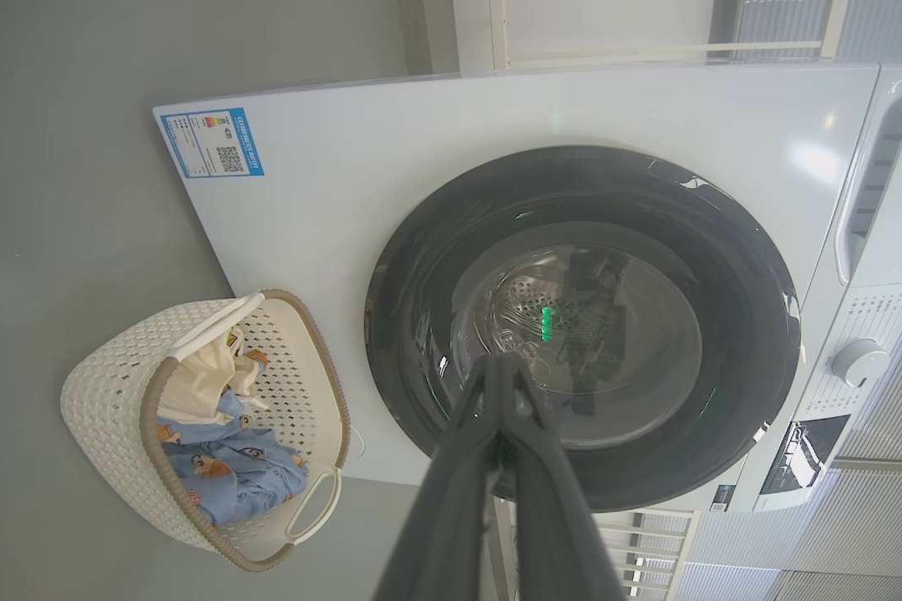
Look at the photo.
<question>Hey, how wide's the knob at (860, 363)?</question>
<answer>roughly 0.051 meters</answer>
<question>From this vantage point, how far off is the door at (586, 191)?</question>
<answer>roughly 0.365 meters</answer>
<question>Which is the far one, the knob at (860, 363) or the basket at (109, 384)?</question>
<answer>the knob</answer>
<question>If you stretched a string from the basket at (109, 384) straight to the door at (586, 191), how long would it be?</question>
<answer>roughly 0.442 meters</answer>
